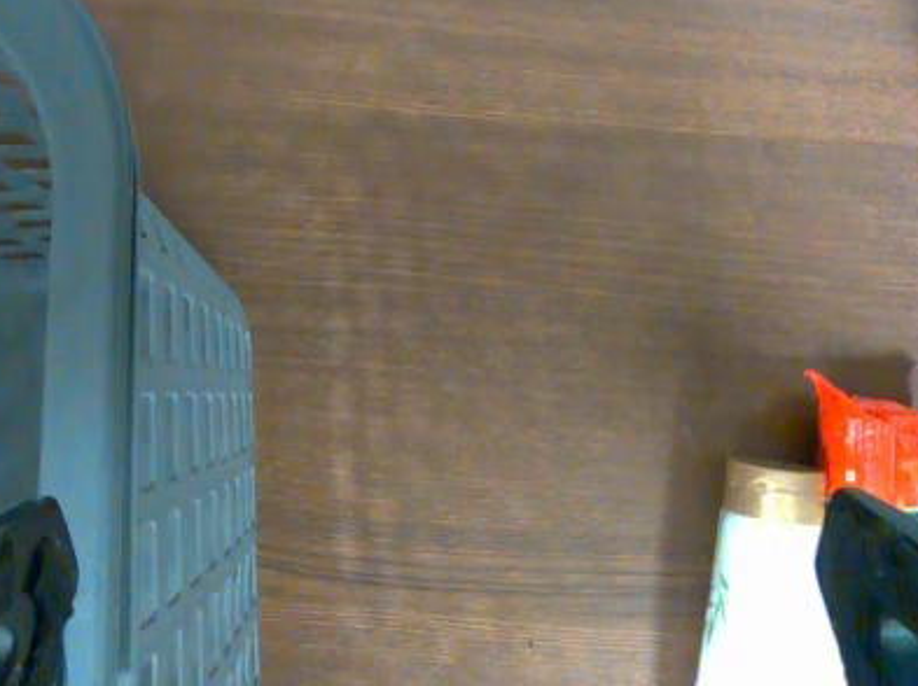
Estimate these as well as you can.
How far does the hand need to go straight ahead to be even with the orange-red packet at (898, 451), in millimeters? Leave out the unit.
224
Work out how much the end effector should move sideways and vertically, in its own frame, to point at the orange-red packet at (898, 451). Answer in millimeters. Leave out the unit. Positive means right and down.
[221, 173]
